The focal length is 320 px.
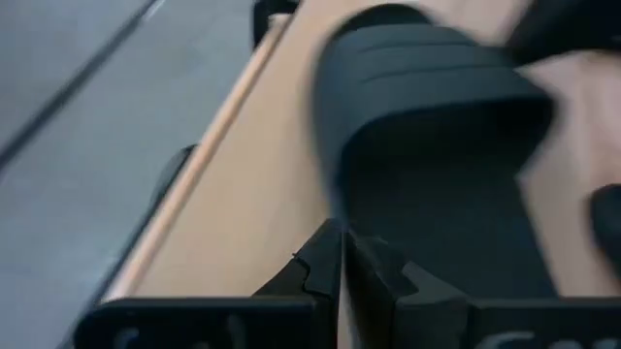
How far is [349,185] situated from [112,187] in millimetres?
1143

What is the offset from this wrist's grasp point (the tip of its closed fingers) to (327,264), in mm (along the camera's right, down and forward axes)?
(-7, 0, -39)

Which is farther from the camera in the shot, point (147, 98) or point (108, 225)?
point (147, 98)

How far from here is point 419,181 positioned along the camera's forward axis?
0.468ft

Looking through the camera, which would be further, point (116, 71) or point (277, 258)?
point (116, 71)

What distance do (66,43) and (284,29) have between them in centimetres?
140.8

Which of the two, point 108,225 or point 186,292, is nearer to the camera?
point 186,292

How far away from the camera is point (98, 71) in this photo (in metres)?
1.232

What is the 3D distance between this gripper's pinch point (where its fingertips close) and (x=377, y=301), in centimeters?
4.4

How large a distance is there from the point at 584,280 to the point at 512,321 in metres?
0.310

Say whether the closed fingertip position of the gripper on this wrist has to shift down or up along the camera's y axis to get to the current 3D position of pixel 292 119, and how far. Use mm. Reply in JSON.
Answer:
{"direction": "up", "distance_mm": 72}

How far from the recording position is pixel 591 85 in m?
0.351

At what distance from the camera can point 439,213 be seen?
0.454ft

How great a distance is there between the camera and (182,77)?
4.144 ft

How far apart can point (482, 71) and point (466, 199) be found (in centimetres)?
5.6

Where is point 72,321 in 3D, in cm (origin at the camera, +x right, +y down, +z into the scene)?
(-68.4, 40.8, 88.3)

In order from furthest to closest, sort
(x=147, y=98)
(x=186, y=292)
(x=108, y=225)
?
(x=147, y=98) > (x=108, y=225) > (x=186, y=292)

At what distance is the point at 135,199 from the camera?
40.89 inches

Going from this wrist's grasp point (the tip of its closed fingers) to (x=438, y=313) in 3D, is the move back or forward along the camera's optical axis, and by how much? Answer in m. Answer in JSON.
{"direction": "back", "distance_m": 0.068}

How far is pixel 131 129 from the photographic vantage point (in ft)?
3.750

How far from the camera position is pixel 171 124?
3.834ft

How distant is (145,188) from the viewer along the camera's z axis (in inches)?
41.65

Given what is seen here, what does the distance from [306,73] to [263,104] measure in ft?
0.186

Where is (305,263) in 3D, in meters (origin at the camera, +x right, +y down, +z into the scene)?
(-0.002, 0.019, 0.071)

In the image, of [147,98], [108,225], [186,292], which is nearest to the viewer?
[186,292]

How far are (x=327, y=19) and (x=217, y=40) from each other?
1.186 meters

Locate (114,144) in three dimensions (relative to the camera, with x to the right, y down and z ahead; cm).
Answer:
(-70.6, -11.7, 111.0)
